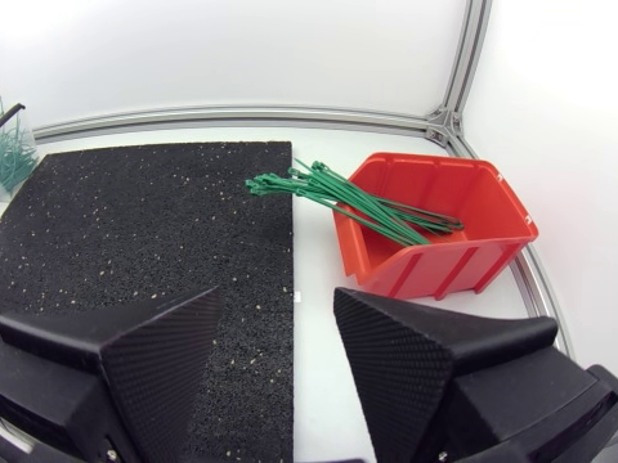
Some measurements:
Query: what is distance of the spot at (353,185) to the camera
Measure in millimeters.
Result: 360
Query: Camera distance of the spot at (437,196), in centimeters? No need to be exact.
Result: 39
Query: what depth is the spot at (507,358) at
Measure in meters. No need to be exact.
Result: 0.05
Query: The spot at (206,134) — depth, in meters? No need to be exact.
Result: 0.56
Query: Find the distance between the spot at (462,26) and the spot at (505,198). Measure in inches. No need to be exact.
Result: 16
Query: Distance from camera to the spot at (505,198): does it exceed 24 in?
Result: No.
